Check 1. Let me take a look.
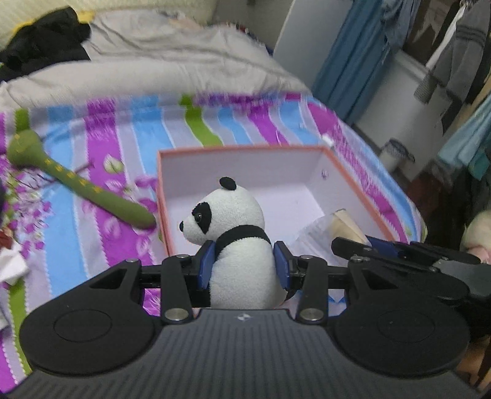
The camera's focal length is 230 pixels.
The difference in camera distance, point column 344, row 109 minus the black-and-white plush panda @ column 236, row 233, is 1931 mm.
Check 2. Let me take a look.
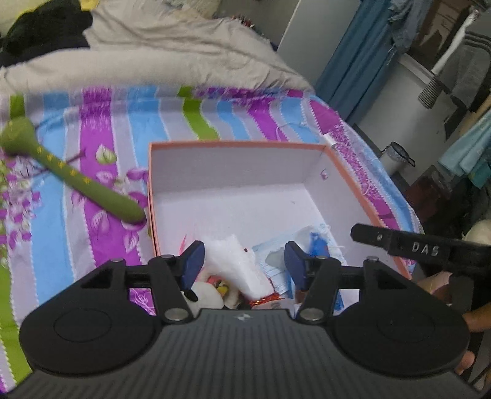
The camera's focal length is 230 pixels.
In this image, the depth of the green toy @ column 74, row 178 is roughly 326 mm.
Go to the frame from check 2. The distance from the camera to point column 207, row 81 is 593 mm.
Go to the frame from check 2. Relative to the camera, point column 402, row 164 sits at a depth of 1727 mm.
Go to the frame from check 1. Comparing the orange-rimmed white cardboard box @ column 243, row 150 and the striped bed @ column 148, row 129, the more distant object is the striped bed.
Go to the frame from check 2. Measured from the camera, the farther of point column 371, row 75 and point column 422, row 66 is point column 371, row 75.
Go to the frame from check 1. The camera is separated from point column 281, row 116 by 702 mm.
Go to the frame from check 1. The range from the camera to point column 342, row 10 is 1531 mm.
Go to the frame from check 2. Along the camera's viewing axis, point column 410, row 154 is 1757 mm out.
